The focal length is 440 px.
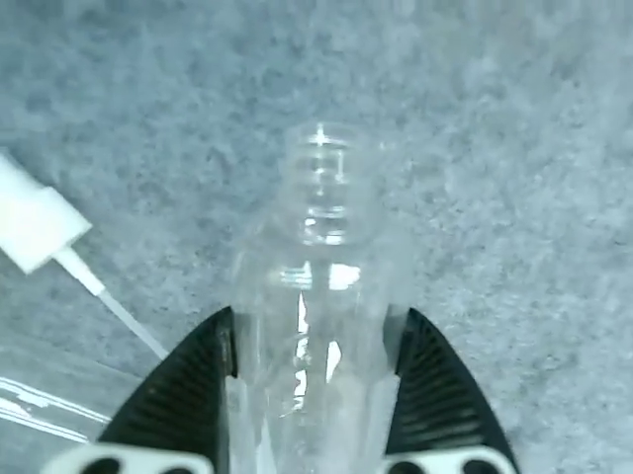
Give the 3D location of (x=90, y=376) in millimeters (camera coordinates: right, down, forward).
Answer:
(-95, 56, 178)

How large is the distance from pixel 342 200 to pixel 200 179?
4.5cm

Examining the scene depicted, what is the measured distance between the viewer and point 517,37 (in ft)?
0.38

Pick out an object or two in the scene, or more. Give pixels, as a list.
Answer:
- clear bottle [321, 227]

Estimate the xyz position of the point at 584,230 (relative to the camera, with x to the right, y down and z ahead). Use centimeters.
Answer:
(7.9, -0.2, 13.8)

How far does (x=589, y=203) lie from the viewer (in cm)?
13.4

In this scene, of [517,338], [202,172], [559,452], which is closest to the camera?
[202,172]

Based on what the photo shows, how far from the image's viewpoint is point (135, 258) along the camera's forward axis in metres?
0.15

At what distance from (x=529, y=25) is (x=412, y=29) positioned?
0.03 m

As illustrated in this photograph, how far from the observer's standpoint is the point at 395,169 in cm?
13.2

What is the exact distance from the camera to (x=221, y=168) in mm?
135

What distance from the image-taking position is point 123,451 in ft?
0.24

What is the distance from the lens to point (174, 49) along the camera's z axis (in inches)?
4.75

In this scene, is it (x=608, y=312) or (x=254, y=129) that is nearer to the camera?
(x=254, y=129)

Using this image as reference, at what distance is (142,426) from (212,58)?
92 mm

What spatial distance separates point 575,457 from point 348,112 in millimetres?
168

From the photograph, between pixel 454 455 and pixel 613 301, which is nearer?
pixel 454 455

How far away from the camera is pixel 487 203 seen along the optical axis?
5.35 inches
